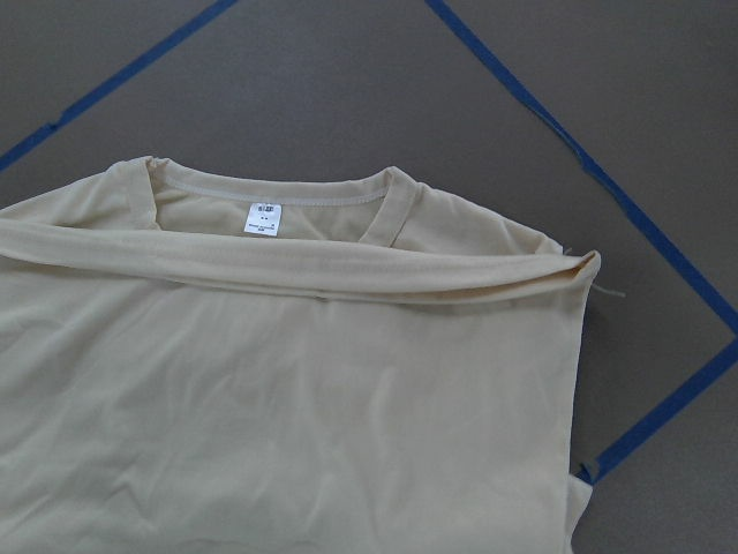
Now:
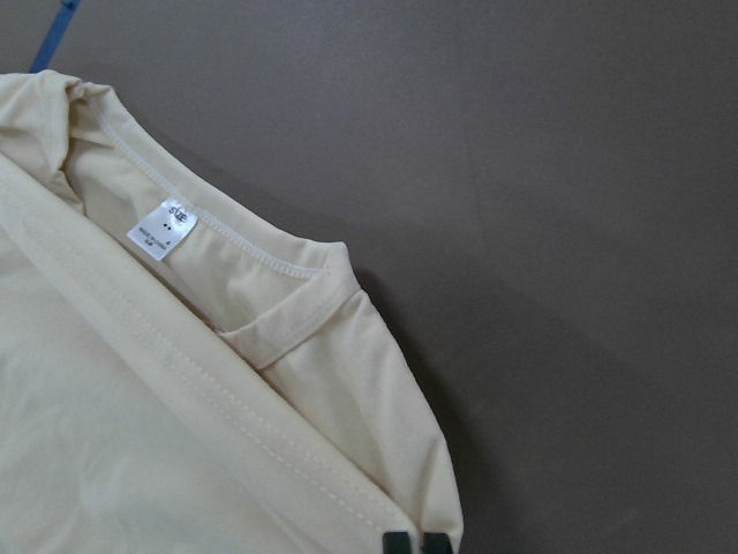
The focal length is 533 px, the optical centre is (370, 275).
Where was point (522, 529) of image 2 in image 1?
out of view
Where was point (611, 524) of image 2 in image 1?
out of view
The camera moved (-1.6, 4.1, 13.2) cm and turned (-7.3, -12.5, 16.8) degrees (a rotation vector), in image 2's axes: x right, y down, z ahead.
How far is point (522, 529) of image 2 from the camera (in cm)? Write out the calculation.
Match in image 1: out of view, so can't triangulate
Estimated depth ≈ 19.8 cm
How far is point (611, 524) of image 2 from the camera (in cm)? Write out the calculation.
Match in image 1: out of view, so can't triangulate
Estimated depth ≈ 18.9 cm
